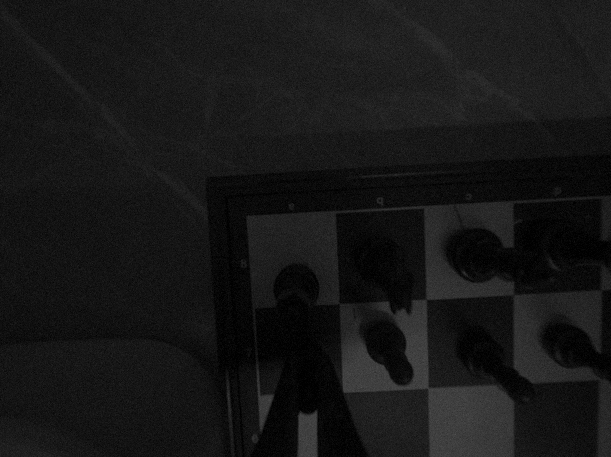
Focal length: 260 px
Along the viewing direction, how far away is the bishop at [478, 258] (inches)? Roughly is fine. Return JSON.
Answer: {"result_in": 4}
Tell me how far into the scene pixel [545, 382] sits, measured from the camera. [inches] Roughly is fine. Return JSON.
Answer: {"result_in": 4}
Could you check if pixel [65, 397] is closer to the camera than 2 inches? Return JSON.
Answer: {"result": false}
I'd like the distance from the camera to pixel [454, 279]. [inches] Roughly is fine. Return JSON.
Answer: {"result_in": 4}
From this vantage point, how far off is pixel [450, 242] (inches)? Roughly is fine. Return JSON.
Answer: {"result_in": 4}
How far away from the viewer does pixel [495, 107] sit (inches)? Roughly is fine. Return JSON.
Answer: {"result_in": 5}
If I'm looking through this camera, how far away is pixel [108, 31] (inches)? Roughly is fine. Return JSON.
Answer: {"result_in": 5}
